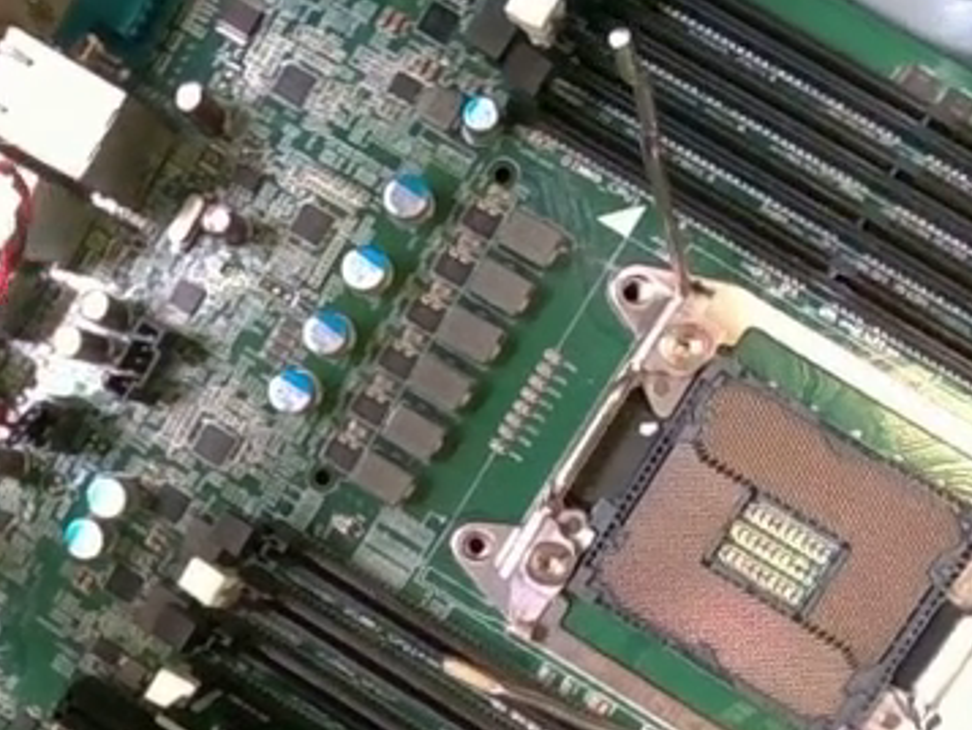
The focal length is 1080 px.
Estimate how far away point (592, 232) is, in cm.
20.0
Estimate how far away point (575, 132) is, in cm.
19.3
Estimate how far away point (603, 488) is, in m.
0.202
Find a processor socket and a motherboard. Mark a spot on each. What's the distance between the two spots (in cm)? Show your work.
Processor socket: pixel (780, 554), depth ≈ 19.8 cm
Motherboard: pixel (690, 494), depth ≈ 19.8 cm
Gap across the image ≈ 2.0 cm
Depth gap = 19.8 - 19.8 = 0.0 cm
Straight-line distance = √(gap across the image² + depth gap²) = √(2.0² + 0.0²) = 2.0 cm
